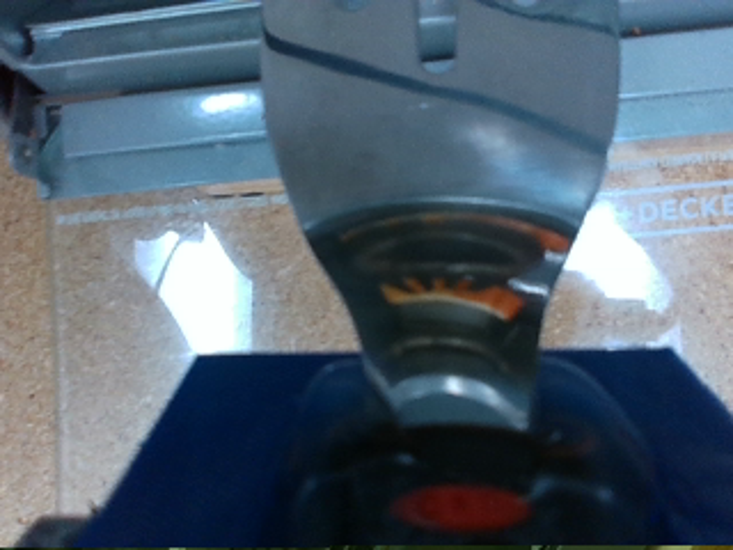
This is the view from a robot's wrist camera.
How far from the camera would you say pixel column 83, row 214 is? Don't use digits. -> seventeen centimetres
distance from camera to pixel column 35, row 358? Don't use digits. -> twenty-three centimetres
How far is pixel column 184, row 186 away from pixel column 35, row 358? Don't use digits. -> eleven centimetres
